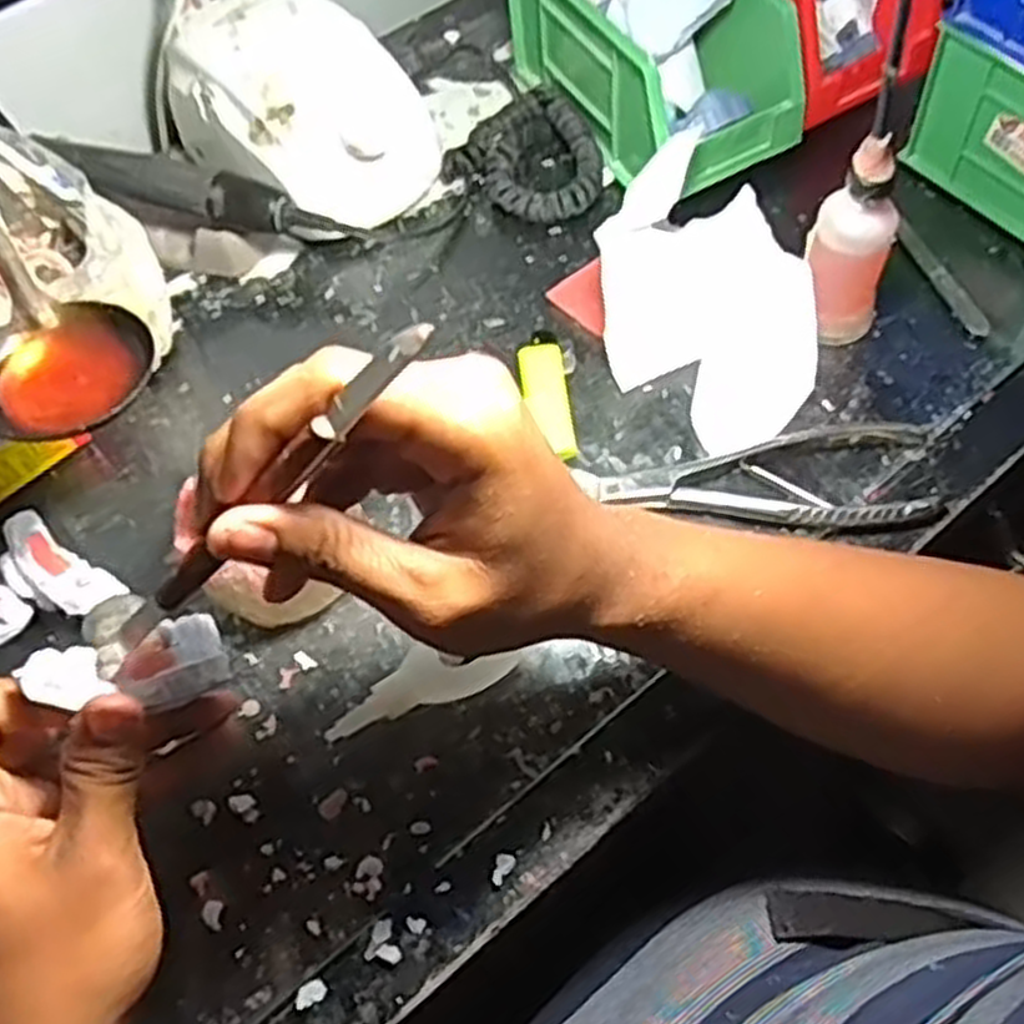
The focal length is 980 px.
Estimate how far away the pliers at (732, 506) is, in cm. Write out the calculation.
Opposite edges: (571, 472), (923, 447)
Actual size across the view ≈ 17.2 cm
Size in the image = √((923 − 571)² + (472 − 447)²) = 353 px
Depth = focal length × actual size ÷ size in the image = 980 × 17.2 ÷ 353 = 47.8 cm
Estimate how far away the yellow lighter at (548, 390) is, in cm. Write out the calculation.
Opposite edges: (543, 332), (564, 462)
Actual size across the view ≈ 6.8 cm
Size in the image = √((564 − 543)² + (462 − 332)²) = 132 px
Depth = focal length × actual size ÷ size in the image = 980 × 6.8 ÷ 132 = 50.5 cm
